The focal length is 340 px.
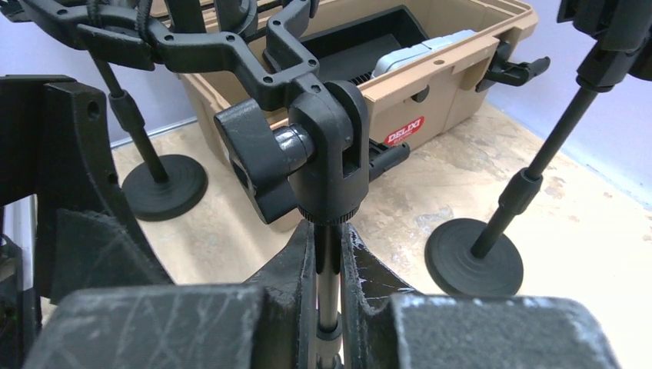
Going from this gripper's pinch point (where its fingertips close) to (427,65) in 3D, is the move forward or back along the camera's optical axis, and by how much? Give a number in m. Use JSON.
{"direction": "forward", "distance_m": 0.199}

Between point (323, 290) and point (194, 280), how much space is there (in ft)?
0.97

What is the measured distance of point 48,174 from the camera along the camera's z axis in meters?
0.14

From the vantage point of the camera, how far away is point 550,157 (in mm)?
258

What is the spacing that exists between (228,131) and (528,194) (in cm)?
27.8

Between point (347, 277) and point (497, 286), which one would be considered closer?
point (347, 277)

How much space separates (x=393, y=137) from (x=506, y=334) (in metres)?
0.41

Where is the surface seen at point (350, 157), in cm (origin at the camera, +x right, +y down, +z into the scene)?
(0.5, -0.9, 9.8)

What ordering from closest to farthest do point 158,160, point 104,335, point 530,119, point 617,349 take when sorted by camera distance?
point 104,335, point 617,349, point 158,160, point 530,119

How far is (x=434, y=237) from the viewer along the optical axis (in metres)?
0.40

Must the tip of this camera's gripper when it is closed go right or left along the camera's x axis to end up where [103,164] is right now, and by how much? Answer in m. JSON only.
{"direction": "left", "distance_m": 0.096}

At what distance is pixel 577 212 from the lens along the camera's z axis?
0.44 meters

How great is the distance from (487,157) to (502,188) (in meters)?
0.06

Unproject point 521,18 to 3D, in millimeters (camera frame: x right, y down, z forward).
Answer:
(246, -222, 429)

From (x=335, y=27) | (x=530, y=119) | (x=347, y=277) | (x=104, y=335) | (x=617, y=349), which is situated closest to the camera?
(x=104, y=335)

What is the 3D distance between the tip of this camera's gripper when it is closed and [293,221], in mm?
254

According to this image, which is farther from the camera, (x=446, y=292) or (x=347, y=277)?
(x=446, y=292)

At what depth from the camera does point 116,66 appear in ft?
1.62

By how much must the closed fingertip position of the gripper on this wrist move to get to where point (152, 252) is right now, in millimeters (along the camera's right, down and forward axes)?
(-80, 3, 3)

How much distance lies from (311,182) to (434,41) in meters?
0.41

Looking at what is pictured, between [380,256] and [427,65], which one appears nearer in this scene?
[427,65]

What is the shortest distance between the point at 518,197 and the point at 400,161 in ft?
0.35

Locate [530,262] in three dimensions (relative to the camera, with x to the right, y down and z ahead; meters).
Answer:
(0.235, 0.087, 0.394)

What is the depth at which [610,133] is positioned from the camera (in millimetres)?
484

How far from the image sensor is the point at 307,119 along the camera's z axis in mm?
85

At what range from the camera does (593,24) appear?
171 millimetres

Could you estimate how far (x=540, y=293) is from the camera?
0.37m
